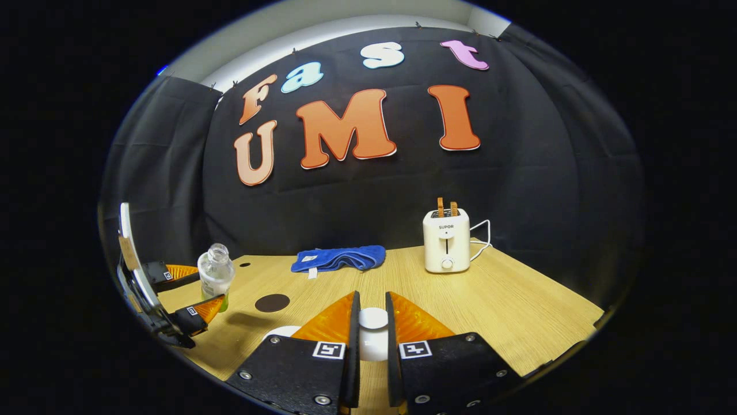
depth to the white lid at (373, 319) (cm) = 10.8
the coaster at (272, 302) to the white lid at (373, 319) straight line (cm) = 38.7
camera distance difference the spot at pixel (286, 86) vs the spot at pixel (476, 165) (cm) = 11.7
